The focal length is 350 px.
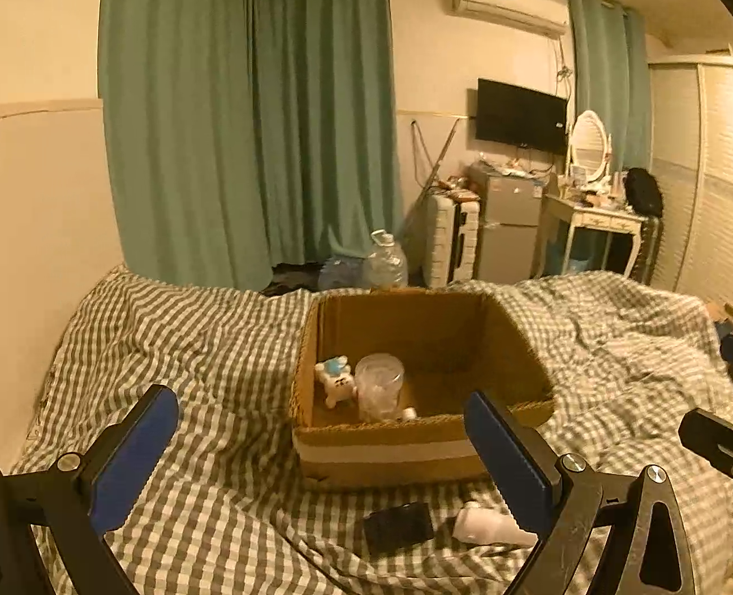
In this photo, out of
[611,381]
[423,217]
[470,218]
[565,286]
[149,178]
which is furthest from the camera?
[423,217]

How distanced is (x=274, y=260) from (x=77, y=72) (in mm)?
2040

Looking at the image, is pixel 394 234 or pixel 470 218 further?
pixel 394 234

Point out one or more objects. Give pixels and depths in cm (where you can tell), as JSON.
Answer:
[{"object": "clear plastic jar", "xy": [379, 386]}, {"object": "tube", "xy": [409, 413]}, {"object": "figurine", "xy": [335, 381], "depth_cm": 49.2}, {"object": "cardboard box", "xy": [391, 457], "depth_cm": 31.9}]

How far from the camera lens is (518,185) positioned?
1933mm

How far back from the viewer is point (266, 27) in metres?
1.77

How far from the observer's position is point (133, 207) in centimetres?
88.9

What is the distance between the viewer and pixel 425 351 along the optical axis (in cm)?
54.7

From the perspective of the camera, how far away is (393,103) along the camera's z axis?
2.02 meters

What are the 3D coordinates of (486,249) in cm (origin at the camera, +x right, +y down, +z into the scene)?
(76.1, -29.5, 209.0)

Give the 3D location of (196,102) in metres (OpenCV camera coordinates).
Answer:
(-0.694, -0.834, 1.178)

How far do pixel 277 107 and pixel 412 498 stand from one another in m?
2.37

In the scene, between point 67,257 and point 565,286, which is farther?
point 565,286

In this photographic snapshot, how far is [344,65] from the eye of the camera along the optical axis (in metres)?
1.92

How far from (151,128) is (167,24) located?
1.458ft

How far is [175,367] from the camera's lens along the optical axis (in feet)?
1.51

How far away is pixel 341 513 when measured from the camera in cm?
34.6

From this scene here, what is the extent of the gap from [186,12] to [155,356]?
1406mm
